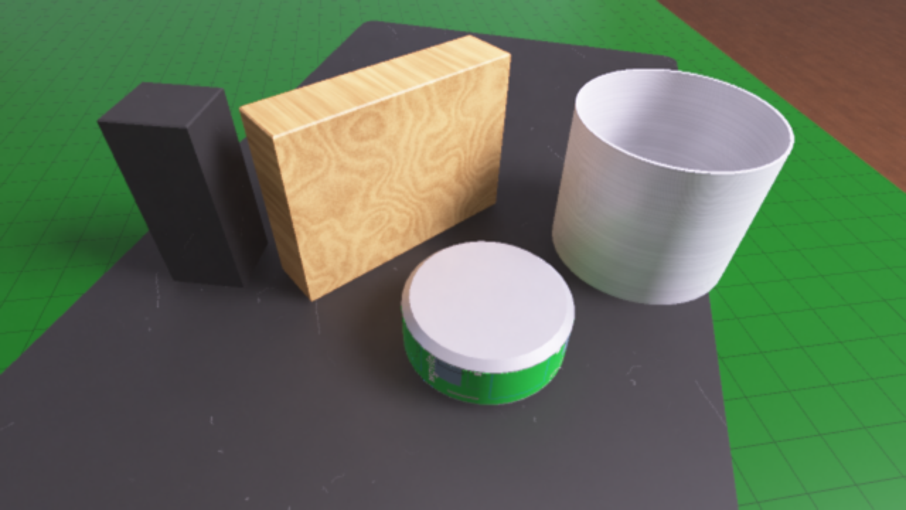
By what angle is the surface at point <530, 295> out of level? Roughly 0 degrees
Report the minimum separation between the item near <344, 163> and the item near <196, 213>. Roughly 0.6 in
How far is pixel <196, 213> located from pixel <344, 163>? Roughly 3.2 in
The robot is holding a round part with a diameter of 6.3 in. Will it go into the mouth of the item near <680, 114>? No
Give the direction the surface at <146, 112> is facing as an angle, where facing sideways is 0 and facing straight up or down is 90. Roughly 90 degrees
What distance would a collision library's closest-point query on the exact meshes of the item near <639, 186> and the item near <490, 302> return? Roughly 1.3 in
